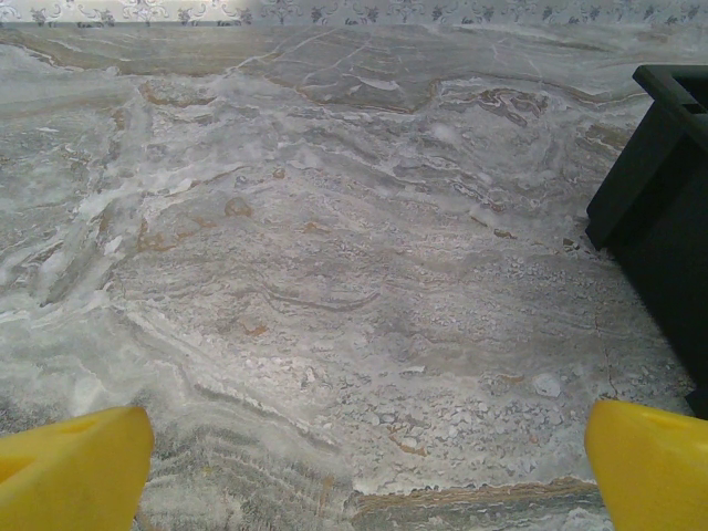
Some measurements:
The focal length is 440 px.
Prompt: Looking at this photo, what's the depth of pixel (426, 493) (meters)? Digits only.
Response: 0.146

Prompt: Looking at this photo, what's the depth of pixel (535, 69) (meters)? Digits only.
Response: 0.344

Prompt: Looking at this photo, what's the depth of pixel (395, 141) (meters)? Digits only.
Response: 0.272

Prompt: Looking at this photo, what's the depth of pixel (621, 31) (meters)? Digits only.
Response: 0.403

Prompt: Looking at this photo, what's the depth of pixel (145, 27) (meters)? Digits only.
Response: 0.352

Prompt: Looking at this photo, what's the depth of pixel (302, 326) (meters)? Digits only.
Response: 0.184

